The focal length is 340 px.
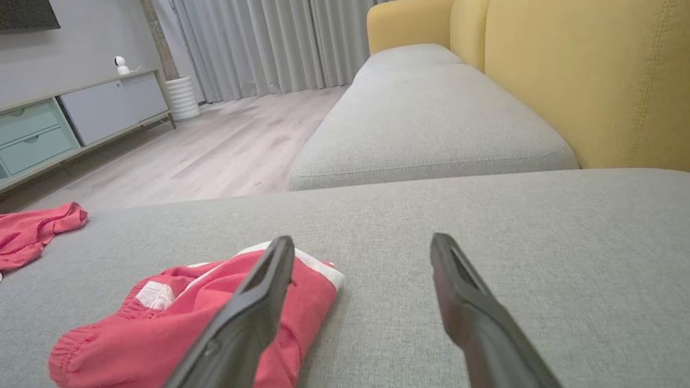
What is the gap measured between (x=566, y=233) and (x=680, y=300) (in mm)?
95

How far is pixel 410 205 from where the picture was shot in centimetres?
39.1

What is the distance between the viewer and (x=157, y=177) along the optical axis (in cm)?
192.1

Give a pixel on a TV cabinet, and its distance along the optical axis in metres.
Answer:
(32, 129), 1.906 metres

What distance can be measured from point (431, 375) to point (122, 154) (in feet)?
9.557

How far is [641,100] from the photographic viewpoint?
0.480 meters

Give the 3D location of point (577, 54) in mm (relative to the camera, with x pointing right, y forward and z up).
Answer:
(433, 623, 260)

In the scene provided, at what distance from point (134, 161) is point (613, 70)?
100.00 inches

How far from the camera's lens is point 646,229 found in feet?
0.947

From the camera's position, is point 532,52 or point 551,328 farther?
point 532,52

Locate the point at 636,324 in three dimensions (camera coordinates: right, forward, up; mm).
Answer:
(192, 205, -85)

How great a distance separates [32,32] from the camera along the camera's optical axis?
88.50 inches

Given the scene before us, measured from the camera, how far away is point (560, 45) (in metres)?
0.694

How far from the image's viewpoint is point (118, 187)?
1.879m

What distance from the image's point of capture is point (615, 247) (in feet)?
0.896

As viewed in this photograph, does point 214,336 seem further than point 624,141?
No

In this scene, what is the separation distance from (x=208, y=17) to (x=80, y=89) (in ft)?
6.401

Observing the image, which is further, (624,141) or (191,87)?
(191,87)
